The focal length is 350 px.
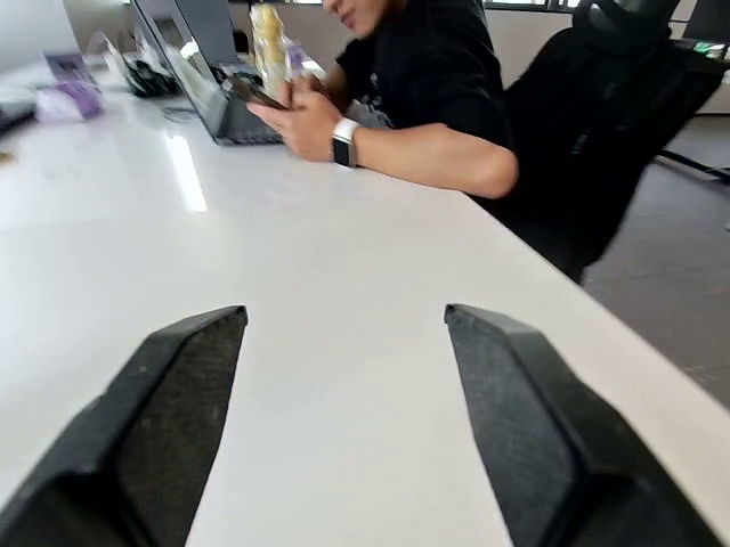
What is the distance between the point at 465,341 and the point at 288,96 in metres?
0.555

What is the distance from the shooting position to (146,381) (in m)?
0.061

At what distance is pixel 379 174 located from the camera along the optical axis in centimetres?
50.3

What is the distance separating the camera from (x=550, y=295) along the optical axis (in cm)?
29.6

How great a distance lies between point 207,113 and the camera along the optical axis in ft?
1.908

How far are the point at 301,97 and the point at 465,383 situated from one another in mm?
519

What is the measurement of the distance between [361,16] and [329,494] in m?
0.631

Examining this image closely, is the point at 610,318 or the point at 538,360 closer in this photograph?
the point at 538,360

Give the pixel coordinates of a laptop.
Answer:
[199,82]

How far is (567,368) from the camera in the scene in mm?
63

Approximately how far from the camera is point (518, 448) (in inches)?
2.52

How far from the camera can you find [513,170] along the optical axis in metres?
0.435

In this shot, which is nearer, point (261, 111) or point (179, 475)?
point (179, 475)

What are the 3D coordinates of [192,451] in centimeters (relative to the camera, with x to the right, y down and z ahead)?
(-3.3, 3.2, 7.0)

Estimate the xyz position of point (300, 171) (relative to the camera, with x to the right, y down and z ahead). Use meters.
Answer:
(-0.083, -0.179, 0.506)

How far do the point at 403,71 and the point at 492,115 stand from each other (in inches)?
5.93

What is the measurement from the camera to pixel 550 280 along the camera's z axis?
1.023 feet

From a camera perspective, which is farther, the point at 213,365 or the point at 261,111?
the point at 261,111
